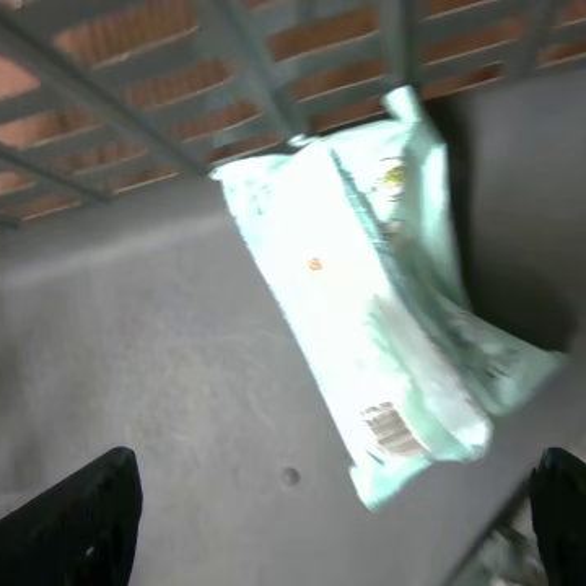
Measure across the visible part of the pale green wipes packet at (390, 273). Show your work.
Real size ≈ 10.7 cm
Endpoints: (328, 137), (474, 456)
Size in pixels = √((474 − 328)² + (456 − 137)²) = 351 px
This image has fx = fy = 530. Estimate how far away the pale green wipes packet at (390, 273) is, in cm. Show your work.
Distance = focal length × real size / size in pixels = 530 × 10.7 / 351 = 16.2 cm
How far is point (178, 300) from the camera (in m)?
0.198
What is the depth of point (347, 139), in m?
0.156
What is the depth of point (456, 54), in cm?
13.9
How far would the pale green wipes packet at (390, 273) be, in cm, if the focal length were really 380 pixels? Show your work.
Distance = focal length × real size / size in pixels = 380 × 10.7 / 351 = 11.6 cm
